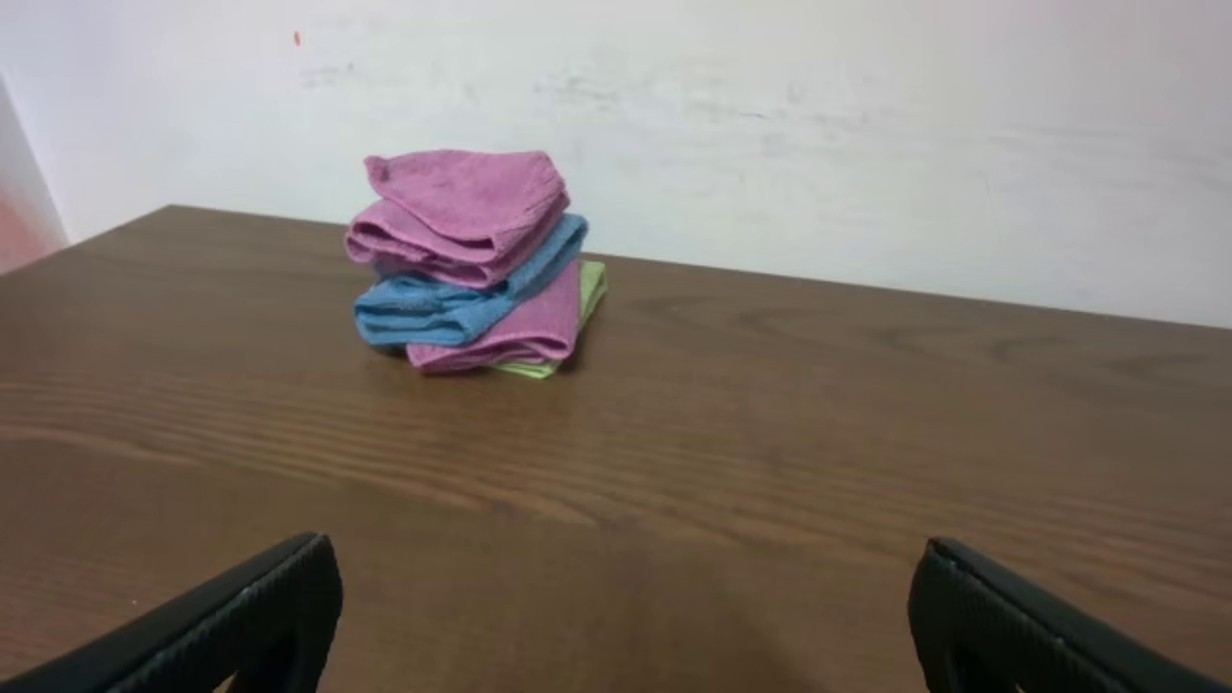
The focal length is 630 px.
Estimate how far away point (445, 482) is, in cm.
34.4
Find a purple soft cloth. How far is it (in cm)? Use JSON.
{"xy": [532, 337], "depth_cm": 40.9}
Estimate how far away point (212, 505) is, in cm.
31.9
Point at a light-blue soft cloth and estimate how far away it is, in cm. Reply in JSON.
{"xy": [412, 310], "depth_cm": 40.7}
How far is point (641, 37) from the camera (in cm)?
56.5
